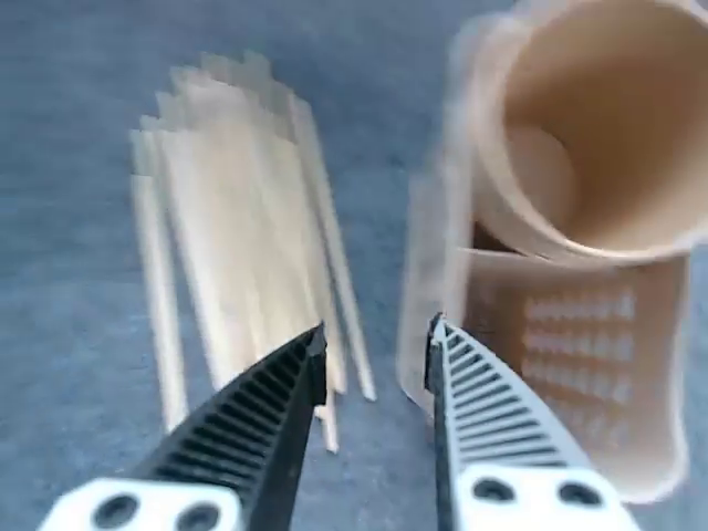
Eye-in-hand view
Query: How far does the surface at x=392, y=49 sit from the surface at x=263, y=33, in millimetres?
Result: approx. 85 mm
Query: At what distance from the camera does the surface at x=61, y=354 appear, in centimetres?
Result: approx. 30.2 cm
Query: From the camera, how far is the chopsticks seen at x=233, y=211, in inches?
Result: approx. 12.4 in
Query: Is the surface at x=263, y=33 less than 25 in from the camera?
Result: yes
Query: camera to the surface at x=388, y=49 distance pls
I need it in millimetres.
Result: approx. 335 mm
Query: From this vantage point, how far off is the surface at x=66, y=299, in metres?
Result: approx. 0.304 m
